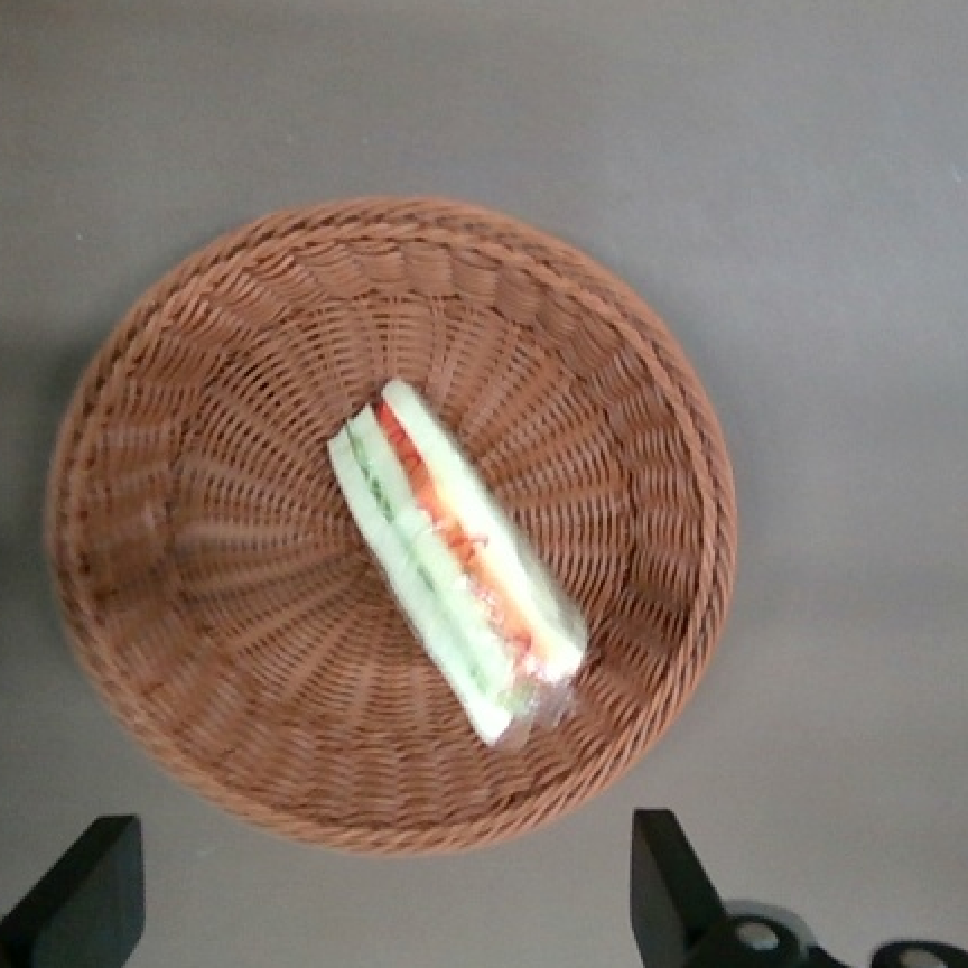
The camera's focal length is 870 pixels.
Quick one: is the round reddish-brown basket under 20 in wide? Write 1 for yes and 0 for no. 1
